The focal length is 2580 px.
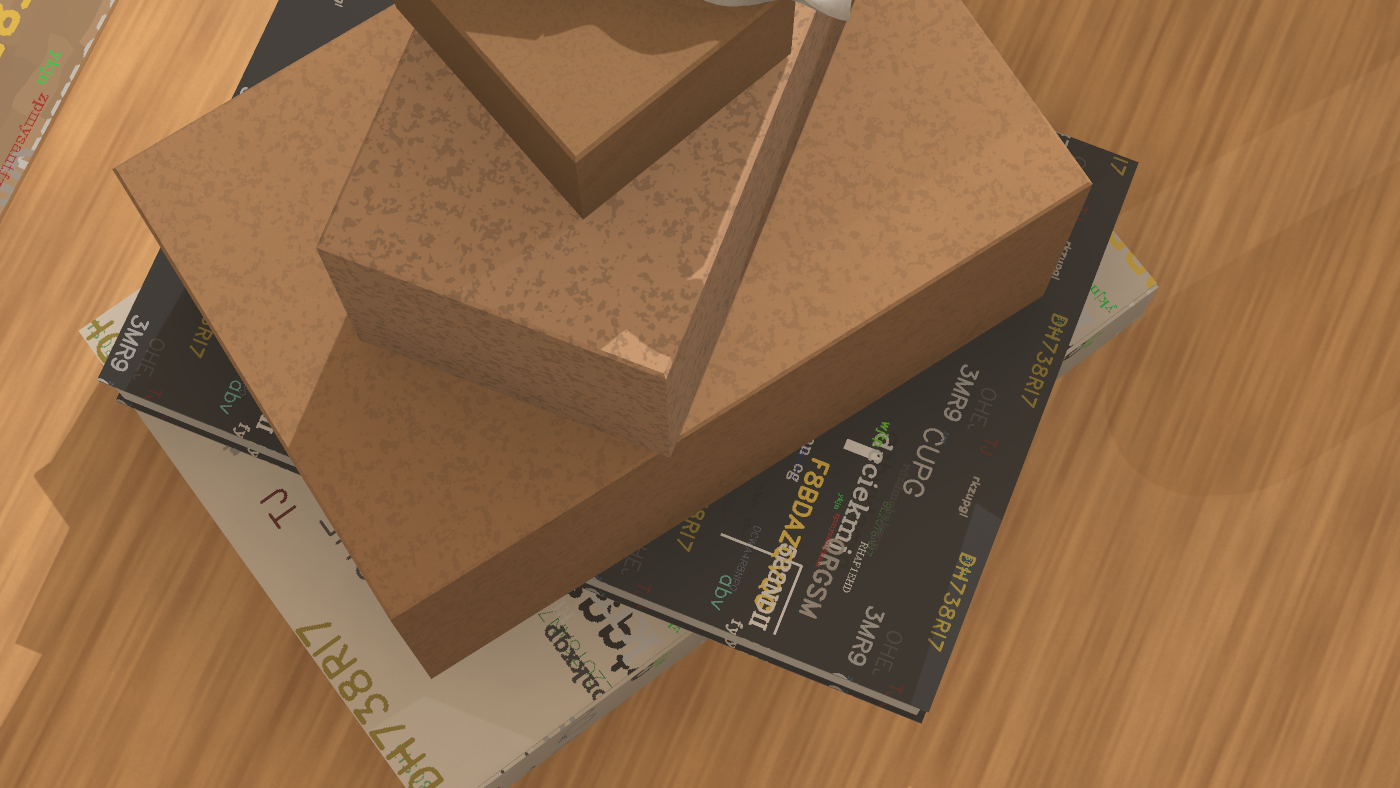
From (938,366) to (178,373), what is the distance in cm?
20.0

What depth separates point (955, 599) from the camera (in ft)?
2.182

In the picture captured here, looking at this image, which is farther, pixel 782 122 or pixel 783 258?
pixel 783 258

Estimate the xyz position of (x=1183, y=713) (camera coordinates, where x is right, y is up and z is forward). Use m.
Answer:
(0.133, -0.088, 0.712)

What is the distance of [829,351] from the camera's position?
592 mm

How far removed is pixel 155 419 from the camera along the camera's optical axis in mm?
701

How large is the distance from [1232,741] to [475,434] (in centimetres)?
25.0

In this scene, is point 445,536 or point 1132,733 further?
point 1132,733

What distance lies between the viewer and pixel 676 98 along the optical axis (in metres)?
0.500

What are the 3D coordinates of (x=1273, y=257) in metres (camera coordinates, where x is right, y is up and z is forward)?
(0.166, 0.039, 0.745)

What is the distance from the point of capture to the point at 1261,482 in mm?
728

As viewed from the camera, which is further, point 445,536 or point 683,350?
point 445,536

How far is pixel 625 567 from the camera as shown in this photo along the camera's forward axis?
2.190ft

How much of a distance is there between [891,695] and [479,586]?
12.3cm

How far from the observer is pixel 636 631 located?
2.253ft

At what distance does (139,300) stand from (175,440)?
41 millimetres

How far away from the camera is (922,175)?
598mm

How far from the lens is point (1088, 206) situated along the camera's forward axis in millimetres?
692

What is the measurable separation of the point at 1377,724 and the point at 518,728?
0.776 feet

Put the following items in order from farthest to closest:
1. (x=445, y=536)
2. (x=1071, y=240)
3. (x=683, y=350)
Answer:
(x=1071, y=240)
(x=445, y=536)
(x=683, y=350)

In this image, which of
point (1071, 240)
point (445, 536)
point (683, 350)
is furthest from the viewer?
point (1071, 240)

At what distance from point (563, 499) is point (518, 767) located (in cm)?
13.4

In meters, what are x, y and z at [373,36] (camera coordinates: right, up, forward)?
(-0.077, 0.084, 0.607)
